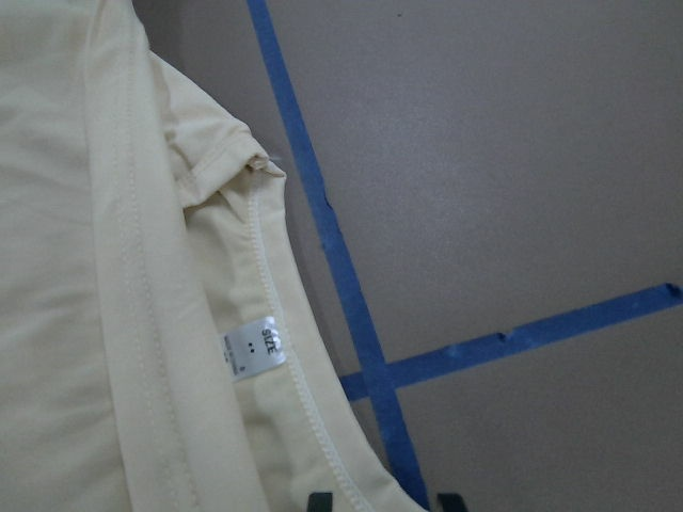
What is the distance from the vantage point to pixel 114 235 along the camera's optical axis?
0.676 ft

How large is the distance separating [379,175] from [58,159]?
0.499 feet

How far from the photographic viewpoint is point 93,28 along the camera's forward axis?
0.835 feet

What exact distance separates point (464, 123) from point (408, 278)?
0.285 feet

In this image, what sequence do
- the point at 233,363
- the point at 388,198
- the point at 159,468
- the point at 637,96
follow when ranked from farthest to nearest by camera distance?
the point at 637,96, the point at 388,198, the point at 233,363, the point at 159,468

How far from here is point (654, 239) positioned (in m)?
0.21

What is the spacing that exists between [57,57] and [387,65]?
0.570 ft

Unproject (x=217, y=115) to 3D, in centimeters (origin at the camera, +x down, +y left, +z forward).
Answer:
(-6.7, 6.0, 23.7)

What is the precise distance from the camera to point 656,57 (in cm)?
25.4

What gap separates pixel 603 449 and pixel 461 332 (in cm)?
6.3

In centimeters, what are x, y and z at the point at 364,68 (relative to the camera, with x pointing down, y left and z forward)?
(-9.6, -1.1, 25.4)

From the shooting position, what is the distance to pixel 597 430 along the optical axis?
0.18 meters

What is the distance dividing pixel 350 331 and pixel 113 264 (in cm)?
10.1

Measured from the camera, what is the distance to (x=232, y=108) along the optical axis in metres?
0.24

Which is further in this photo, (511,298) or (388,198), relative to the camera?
(388,198)

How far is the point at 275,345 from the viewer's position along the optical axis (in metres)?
0.19

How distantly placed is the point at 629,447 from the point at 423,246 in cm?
10.5

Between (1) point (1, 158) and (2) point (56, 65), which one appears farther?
(2) point (56, 65)

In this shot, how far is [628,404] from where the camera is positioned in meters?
0.18

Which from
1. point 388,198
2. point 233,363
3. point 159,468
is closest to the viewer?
point 159,468

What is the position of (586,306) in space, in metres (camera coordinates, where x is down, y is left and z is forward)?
(0.021, -0.098, 0.198)

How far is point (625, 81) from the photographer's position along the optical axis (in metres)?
0.25

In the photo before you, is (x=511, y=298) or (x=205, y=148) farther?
(x=205, y=148)
